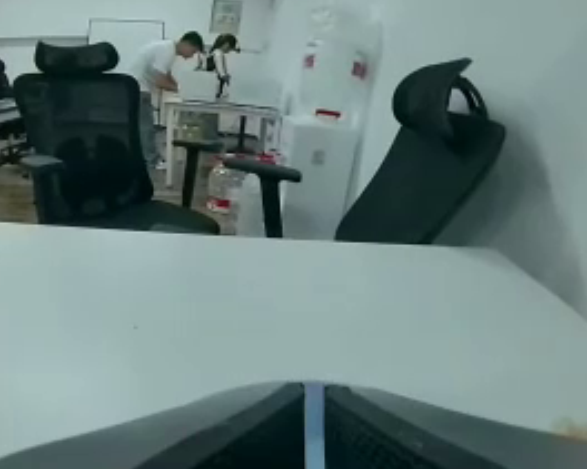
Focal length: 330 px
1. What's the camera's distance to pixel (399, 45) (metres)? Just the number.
1.063
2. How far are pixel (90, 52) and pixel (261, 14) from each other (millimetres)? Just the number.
3811
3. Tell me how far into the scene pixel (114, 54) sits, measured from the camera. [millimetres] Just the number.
1252
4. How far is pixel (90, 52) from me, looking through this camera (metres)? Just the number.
1.197
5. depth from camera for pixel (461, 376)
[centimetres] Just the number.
27.5
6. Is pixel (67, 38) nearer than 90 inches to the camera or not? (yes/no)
No.
